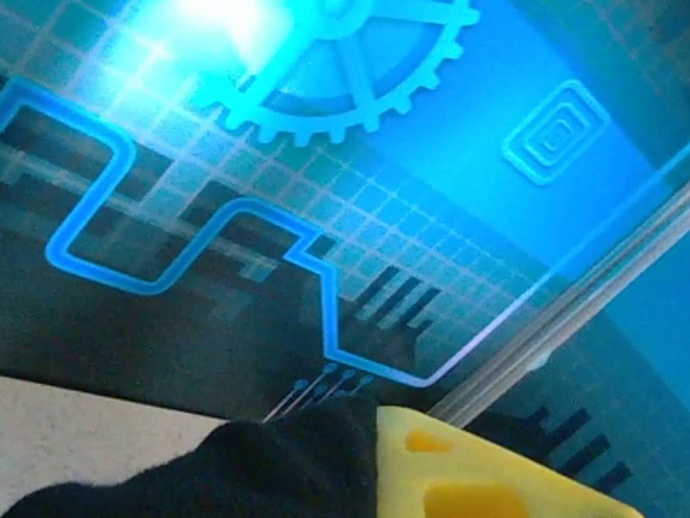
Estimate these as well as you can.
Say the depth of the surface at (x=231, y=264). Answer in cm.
The surface at (x=231, y=264) sits about 69.9 cm away.
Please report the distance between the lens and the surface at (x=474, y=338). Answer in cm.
Estimated at 96.7 cm.
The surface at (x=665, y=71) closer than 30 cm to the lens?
No.
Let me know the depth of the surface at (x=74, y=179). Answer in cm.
Its depth is about 56.8 cm.
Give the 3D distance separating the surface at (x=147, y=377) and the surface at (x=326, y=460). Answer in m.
Somewhere around 0.734 m.
